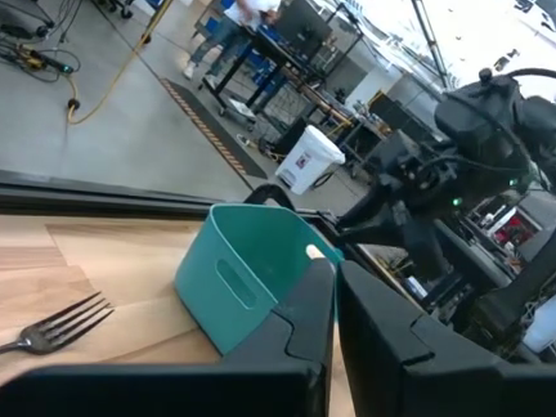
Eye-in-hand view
Compute the depth of point column 290, row 161 in camera coordinates. -> 419 centimeters.
Where along the depth axis is point column 183, row 180, counting from the camera? -> 282 centimeters.
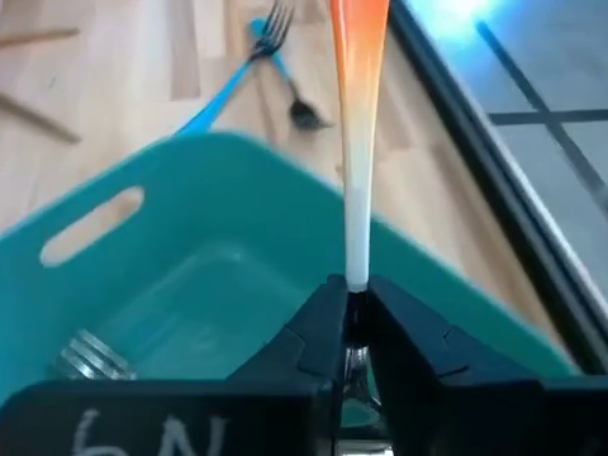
Compute the depth of point column 383, row 194 in camera coordinates. -> 28 centimeters.
Where along the depth axis is point column 483, row 129, counting from the camera? -> 31 centimeters.
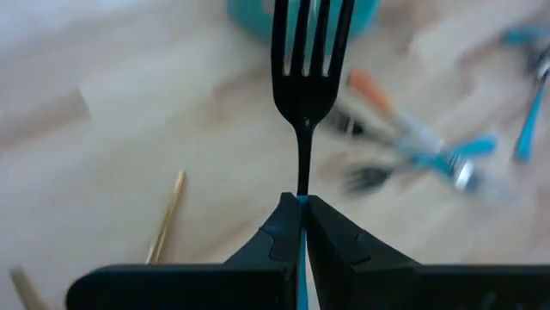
Compute the depth of point column 406, row 117 in camera coordinates. -> 29 centimeters.
Where along the depth axis is point column 219, row 213, counting from the camera? -> 23 centimeters.
